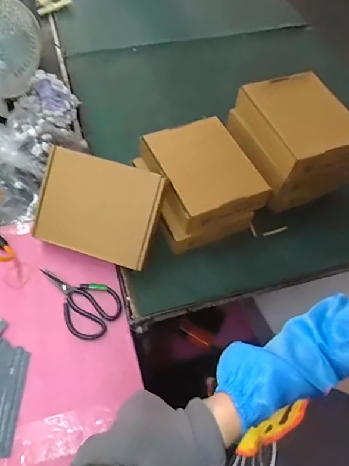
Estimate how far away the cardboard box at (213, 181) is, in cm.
72.3
